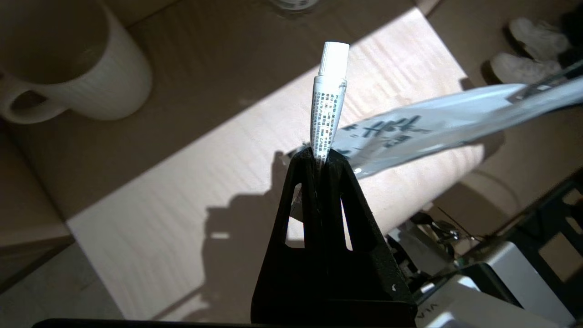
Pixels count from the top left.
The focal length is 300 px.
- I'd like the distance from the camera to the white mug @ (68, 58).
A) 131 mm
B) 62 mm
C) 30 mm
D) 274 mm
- D
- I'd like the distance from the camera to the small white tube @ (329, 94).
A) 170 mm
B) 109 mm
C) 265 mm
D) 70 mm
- B
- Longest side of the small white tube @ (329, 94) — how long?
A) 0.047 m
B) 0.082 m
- A
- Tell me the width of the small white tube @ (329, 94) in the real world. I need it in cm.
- 1.2 cm
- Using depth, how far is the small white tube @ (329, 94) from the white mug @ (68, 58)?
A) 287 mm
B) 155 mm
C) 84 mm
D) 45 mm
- A
